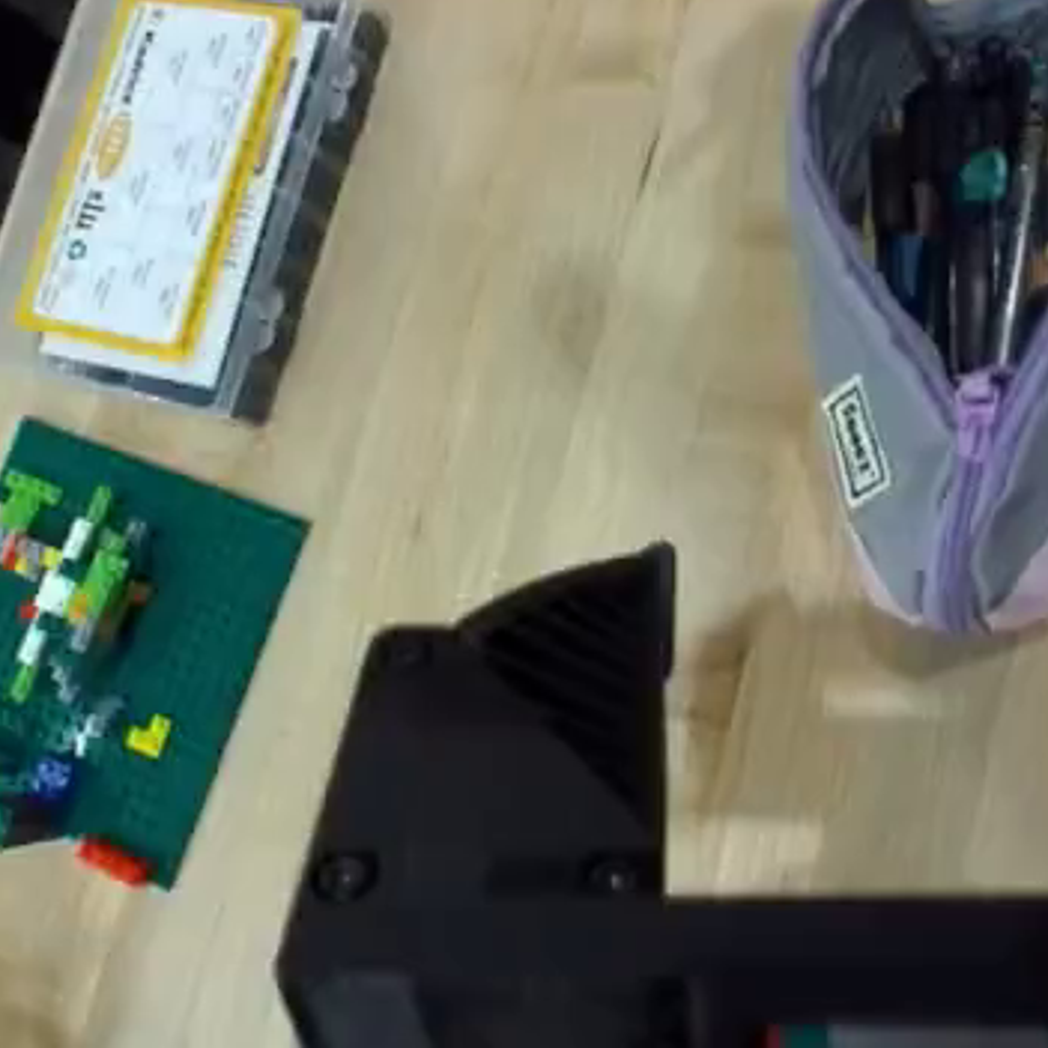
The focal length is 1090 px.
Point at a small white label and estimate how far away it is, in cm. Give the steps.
Pixel: (846, 404)
Edge pixels: (837, 388), (871, 496)
Span in the image = √((871 − 837)² + (496 − 388)²) = 113 px
Physical span ≈ 3.9 cm
Distance = focal length × physical span ÷ span in the image = 1090 × 3.9 ÷ 113 = 37.6 cm
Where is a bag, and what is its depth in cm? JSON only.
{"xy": [965, 452], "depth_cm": 31.1}
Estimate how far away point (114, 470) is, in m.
0.48
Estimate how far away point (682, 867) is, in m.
0.40
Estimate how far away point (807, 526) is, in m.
0.41
